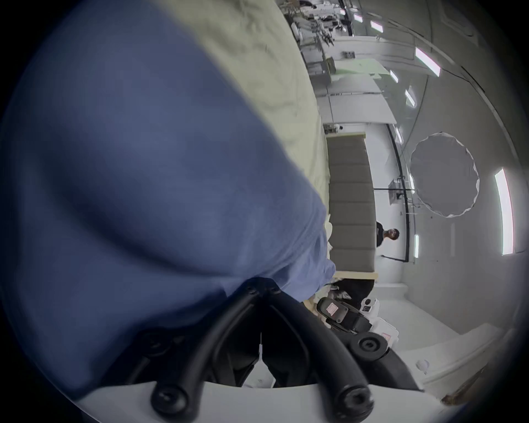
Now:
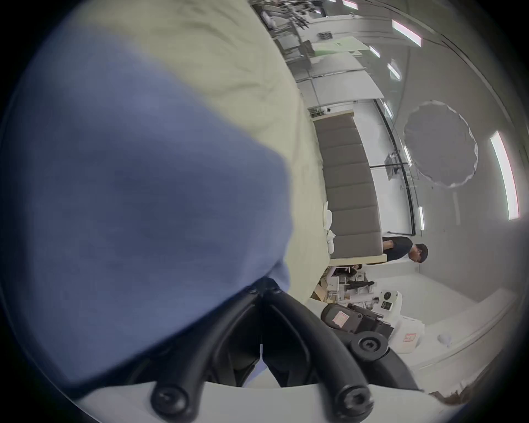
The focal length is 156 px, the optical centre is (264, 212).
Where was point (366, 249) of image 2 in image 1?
[359, 265]
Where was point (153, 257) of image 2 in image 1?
[238, 209]
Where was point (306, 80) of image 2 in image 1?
[324, 96]
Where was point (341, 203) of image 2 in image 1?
[341, 218]
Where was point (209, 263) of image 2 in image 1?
[267, 224]
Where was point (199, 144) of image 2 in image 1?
[269, 144]
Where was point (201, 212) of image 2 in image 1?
[268, 189]
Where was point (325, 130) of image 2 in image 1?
[336, 147]
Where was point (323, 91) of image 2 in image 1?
[339, 109]
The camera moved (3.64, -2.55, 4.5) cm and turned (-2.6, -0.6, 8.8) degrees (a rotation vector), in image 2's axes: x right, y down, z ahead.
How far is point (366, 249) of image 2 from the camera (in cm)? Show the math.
In image 1: (359, 265)
Lens distortion: too large to triangulate
Estimated depth: about 83.2 cm
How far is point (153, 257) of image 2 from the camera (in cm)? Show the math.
In image 1: (238, 209)
Lens distortion: too large to triangulate
Estimated depth: about 6.2 cm
